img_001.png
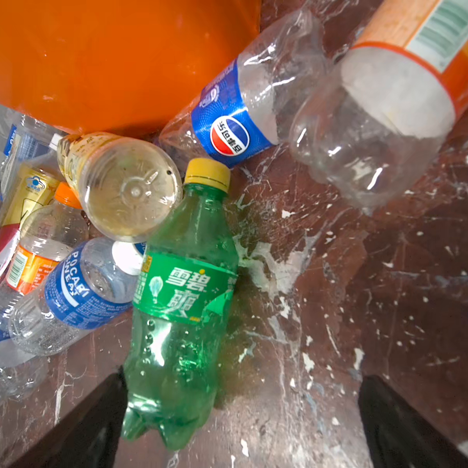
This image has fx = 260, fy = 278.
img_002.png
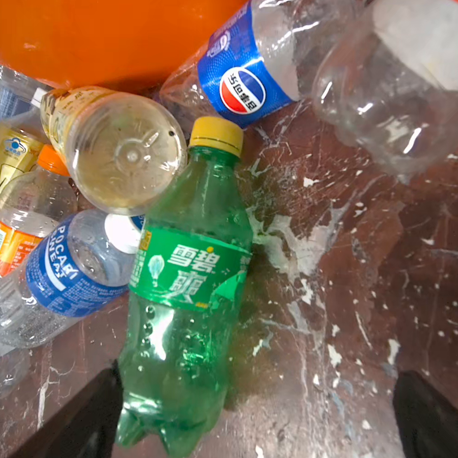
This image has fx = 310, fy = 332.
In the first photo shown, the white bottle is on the left.
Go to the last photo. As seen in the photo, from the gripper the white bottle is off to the left.
